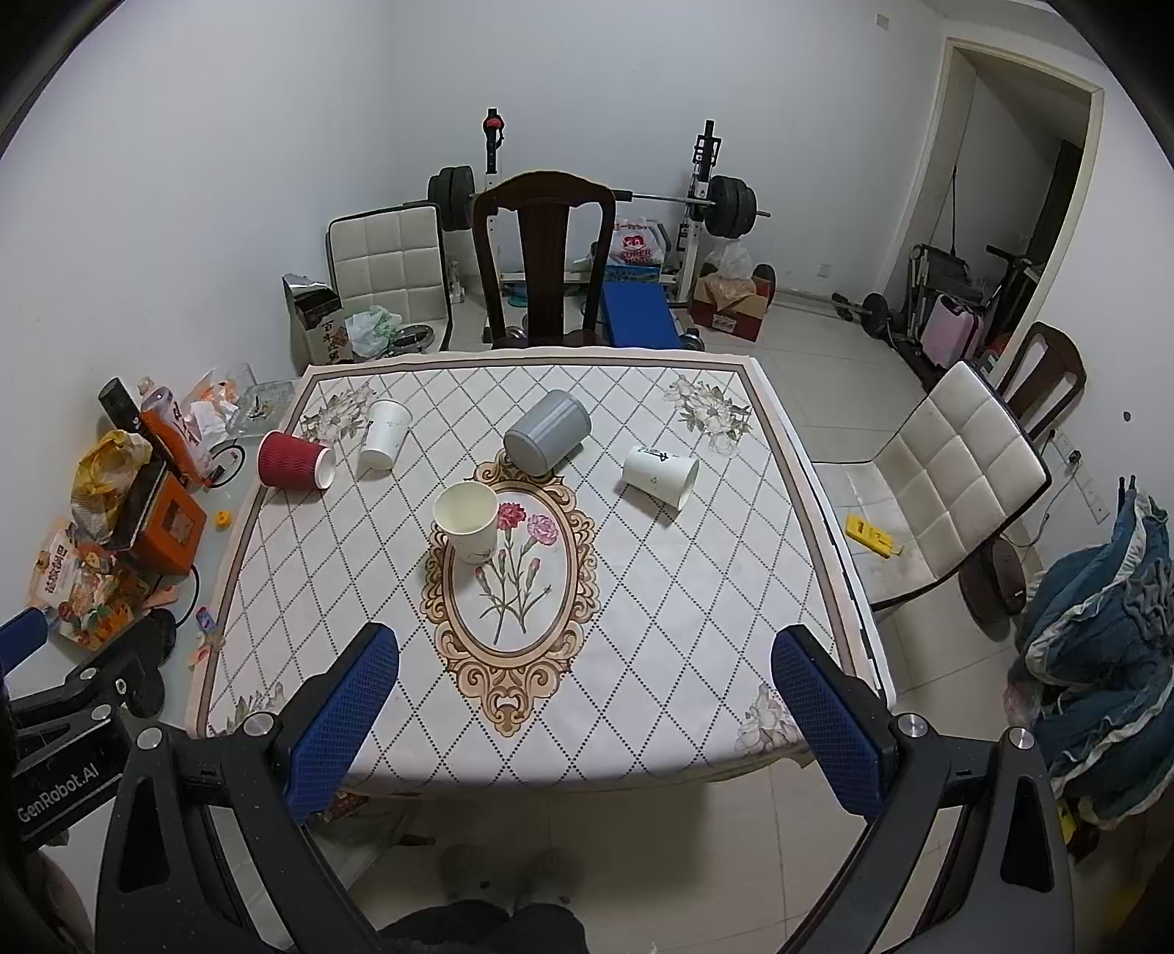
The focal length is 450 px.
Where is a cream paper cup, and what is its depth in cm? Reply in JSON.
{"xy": [467, 519], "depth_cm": 49.8}
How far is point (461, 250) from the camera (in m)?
2.117
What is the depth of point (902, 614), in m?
1.257
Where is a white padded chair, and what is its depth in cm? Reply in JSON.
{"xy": [954, 470], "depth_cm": 82.6}
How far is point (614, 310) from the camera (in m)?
1.812
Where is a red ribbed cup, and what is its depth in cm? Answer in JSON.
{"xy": [295, 461], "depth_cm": 55.2}
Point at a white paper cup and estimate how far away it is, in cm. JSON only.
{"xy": [383, 435], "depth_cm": 60.3}
